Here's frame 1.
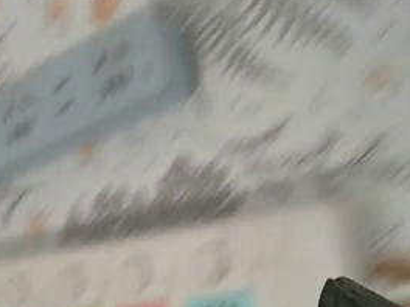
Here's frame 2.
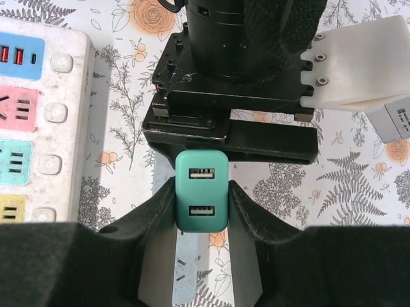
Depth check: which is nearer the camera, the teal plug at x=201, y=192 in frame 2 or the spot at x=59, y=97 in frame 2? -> the teal plug at x=201, y=192 in frame 2
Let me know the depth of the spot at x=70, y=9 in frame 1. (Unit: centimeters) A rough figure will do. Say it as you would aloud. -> thirty-seven centimetres
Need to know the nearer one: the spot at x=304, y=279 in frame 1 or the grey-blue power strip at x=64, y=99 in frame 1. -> the spot at x=304, y=279 in frame 1
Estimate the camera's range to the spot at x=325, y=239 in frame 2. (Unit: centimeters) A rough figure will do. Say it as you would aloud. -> three centimetres
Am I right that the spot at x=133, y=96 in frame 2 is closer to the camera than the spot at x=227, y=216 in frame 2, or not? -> nope
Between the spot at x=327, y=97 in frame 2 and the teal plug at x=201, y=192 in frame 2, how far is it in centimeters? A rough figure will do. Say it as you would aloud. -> eight centimetres
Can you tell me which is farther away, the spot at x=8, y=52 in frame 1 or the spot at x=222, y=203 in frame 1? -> the spot at x=8, y=52 in frame 1
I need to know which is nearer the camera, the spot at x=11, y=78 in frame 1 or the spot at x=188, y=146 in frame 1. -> the spot at x=188, y=146 in frame 1
